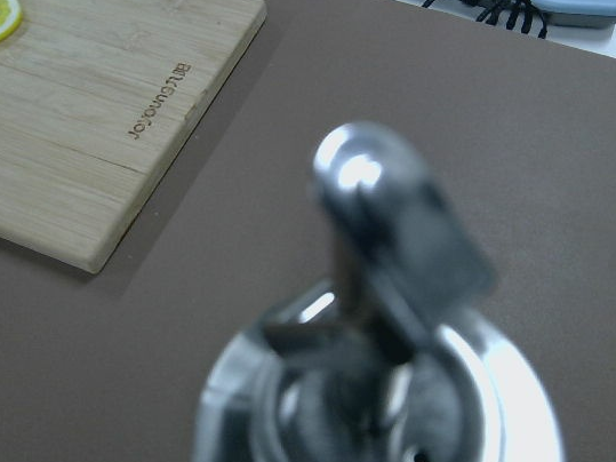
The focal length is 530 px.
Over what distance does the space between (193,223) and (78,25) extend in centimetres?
18.8

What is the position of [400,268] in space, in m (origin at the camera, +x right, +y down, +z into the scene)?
(0.027, 0.011, 0.153)

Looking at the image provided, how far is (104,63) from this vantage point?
366mm

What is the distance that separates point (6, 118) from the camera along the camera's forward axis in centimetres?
34.2

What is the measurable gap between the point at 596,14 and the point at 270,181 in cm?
40.1

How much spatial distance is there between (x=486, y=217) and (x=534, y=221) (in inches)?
1.11

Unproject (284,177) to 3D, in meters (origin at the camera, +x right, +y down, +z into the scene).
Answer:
(-0.015, -0.034, 0.336)

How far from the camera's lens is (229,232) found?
0.316m

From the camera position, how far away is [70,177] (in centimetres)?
31.8

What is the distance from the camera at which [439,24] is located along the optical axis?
40.4 centimetres

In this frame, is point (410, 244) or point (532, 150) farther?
point (532, 150)

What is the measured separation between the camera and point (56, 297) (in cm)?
29.6

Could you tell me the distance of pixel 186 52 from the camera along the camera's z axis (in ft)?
1.211

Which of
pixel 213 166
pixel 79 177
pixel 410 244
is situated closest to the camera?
pixel 410 244

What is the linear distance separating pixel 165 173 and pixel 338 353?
0.212 meters

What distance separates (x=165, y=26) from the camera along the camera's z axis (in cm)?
38.3

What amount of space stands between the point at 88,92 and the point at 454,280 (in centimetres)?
28.4

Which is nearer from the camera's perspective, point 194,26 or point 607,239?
point 607,239

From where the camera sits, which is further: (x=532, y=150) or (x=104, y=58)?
(x=104, y=58)

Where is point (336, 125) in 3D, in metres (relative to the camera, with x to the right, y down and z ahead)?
(0.019, -0.071, 0.357)

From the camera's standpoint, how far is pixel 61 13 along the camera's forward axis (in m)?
0.393

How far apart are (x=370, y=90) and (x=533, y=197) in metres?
0.131

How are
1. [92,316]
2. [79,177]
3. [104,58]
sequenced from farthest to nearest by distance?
[104,58] > [79,177] > [92,316]
